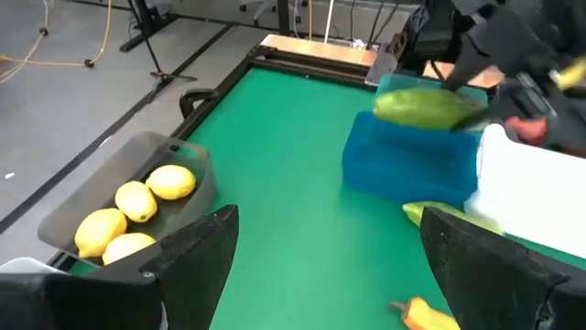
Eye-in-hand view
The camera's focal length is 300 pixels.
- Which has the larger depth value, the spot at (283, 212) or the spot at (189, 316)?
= spot at (283, 212)
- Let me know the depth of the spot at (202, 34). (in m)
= 2.53
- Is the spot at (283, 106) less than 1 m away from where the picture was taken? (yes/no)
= yes
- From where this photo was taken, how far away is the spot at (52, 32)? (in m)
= 2.60
